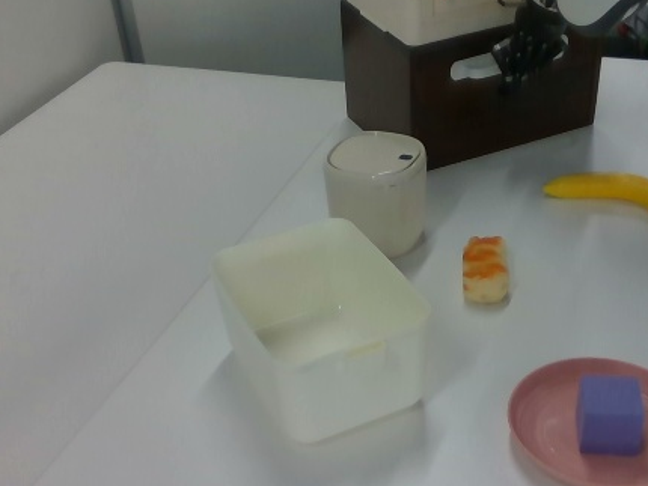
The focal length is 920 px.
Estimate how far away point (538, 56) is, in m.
1.359
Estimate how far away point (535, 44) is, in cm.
134.1
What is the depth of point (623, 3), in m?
1.075
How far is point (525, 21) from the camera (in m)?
1.293
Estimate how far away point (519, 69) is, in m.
1.378
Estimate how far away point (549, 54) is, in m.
1.375
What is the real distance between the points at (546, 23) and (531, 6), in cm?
3.1
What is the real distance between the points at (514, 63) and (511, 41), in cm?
5.7
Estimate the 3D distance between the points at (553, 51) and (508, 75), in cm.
7.4
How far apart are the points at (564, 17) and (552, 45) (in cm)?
24.8
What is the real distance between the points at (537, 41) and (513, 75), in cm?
7.3
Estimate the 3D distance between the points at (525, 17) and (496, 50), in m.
0.064
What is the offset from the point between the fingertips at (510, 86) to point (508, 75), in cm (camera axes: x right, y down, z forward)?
-0.7, -1.0, -2.7
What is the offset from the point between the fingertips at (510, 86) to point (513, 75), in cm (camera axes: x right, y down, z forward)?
-0.1, -0.9, -3.1
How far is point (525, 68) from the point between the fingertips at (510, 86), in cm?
4.8
